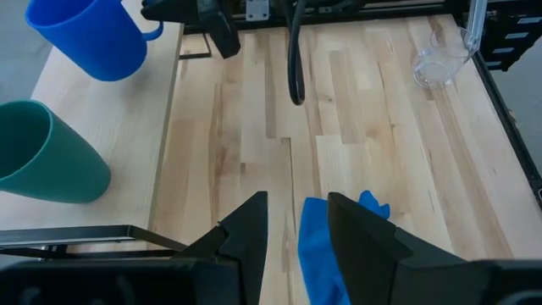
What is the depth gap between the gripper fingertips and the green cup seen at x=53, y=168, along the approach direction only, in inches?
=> Approx. 4.3 in.
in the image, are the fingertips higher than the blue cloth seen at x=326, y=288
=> Yes.
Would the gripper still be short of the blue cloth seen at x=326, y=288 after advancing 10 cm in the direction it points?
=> yes
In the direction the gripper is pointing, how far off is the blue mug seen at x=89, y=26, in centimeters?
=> Roughly 18.8 cm ahead of the tips.
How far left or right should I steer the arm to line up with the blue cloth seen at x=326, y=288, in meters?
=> Probably 0.060 m to the right.
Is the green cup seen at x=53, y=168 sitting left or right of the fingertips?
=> I'm going with left.
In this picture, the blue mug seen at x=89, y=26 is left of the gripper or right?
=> Pretty sure it's left.
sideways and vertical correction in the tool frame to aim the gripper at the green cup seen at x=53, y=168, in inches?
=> You'd move 7.6 in to the left and 1.2 in down.
